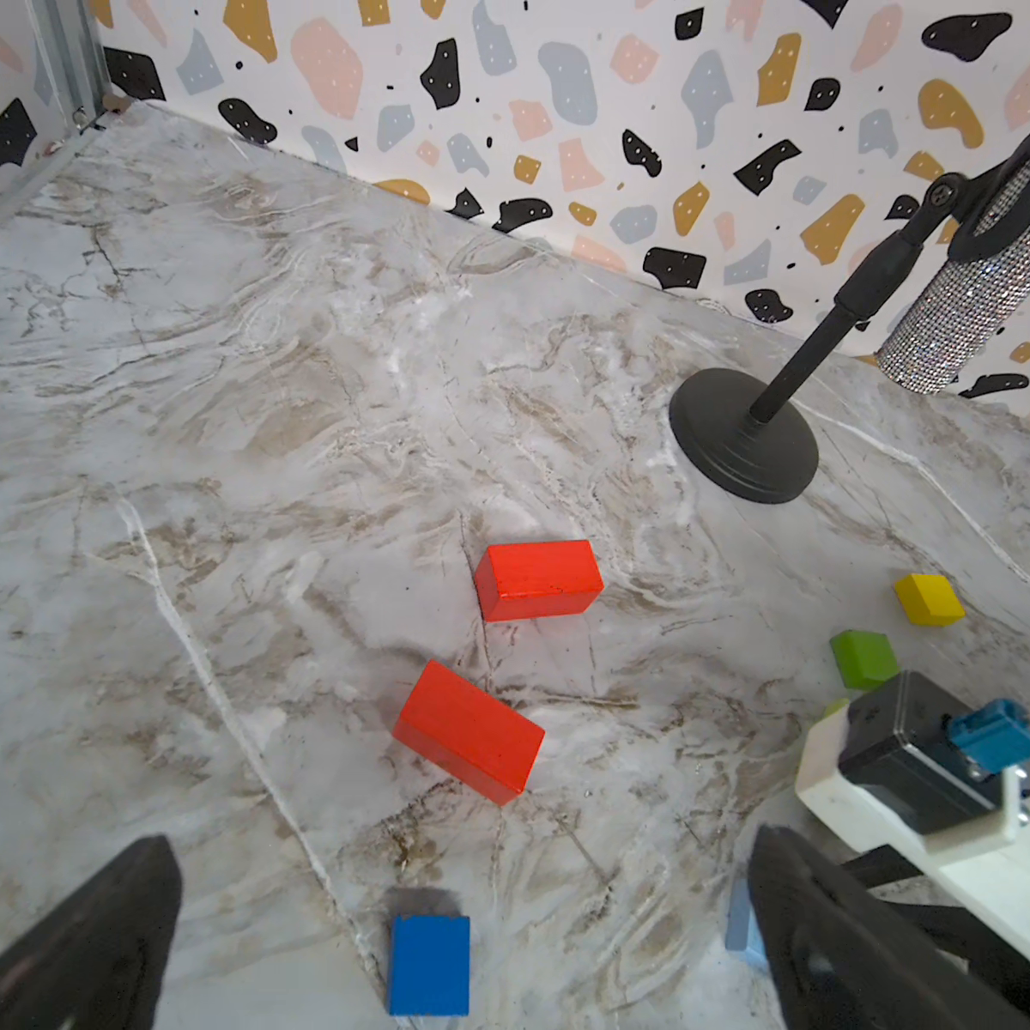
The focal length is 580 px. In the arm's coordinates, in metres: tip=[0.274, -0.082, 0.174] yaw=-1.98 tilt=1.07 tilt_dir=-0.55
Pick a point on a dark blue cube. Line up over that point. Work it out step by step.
Dark blue cube: at (427, 964)
Where the gripper would land: (355, 928)
Offset right in the picture ≈ 0.026 m
Offset up in the picture ≈ -0.012 m
Picture right, in the arm's axes = (cos(yaw), sin(yaw)) = (cos(-1.98), sin(-1.98)) = (-0.398, -0.917)
Picture up, in the arm's axes = (-sin(yaw), cos(yaw)) = (0.917, -0.398)
Move = offset right * picture right + offset up * picture up = 0.026 * (-0.398, -0.917) + (-0.012) * (0.917, -0.398) = (-0.021, -0.019) m
Target = tip + move = (0.274, -0.082) + (-0.021, -0.019) = (0.253, -0.101) m
Length of the move = sqrt((-0.021)^2 + (-0.019)^2) = 0.028 m
Lined up to begin with (within 0.02 m)? 0.028 >= 0.02, so no
